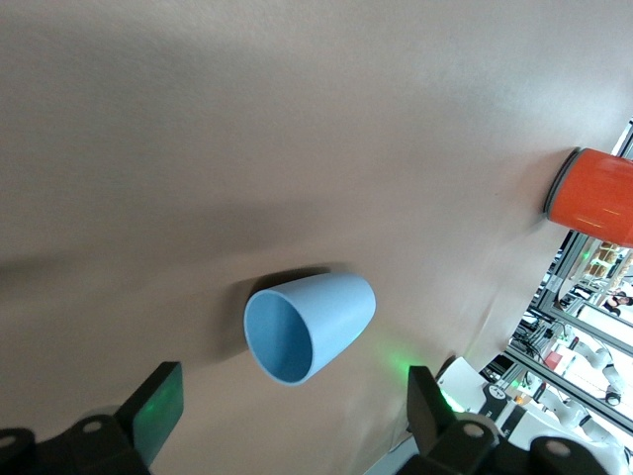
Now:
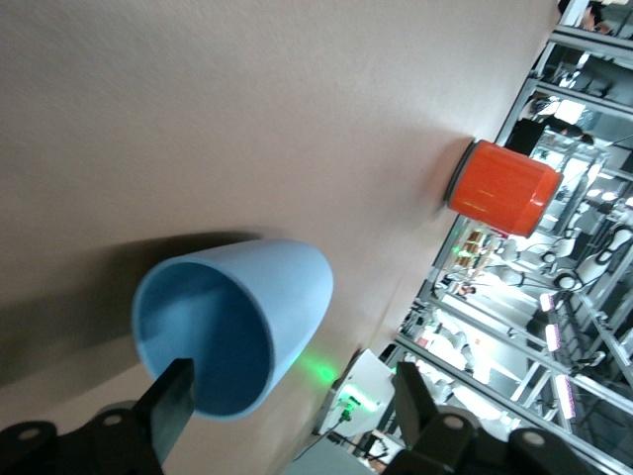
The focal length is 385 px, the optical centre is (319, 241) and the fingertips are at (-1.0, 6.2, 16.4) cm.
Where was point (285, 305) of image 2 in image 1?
[325, 321]
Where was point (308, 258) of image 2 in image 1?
[350, 287]
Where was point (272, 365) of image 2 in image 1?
[313, 357]
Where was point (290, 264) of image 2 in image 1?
[334, 293]
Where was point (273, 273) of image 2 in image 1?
[319, 300]
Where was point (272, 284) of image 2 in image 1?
[317, 308]
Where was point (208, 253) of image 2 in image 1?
[283, 288]
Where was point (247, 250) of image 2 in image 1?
[306, 284]
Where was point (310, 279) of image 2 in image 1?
[347, 304]
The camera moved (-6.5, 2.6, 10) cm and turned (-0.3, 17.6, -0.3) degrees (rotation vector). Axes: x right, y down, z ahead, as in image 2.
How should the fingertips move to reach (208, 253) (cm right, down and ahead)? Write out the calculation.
Same point in image 1: (283, 288)
Lens distortion: small
Corrected for the turn = (283, 288) rotated by (0.3, -17.6, 0.3) degrees = (156, 289)
Disparity in x = 156 − 208 = -52 px
Pixels from centre = 156 − 319 = -163 px
Depth = (focal length × move right − pixels from centre × move ahead) / disparity = (385 × (-6.5) − (-163) × 10) / (-52) = (-2502.5 − (-1630)) / (-52) = -872.5 / (-52) = 16.8 cm
Right of the camera = (x − centre x) × depth / focal length = (208 − 319) × 16.8 / 385 = -4.8 cm
Down from the camera = (y − centre y) × depth / focal length = (253 − 241) × 16.8 / 385 = 0.5 cm
Offset = (right, down, depth) − fingertips = (-4.8, 0.5, 16.8) − (-1.0, 6.2, 16.4) = (-3.8, -5.7, 0.4) cm
If I closed now, would that point be between the fingertips? no
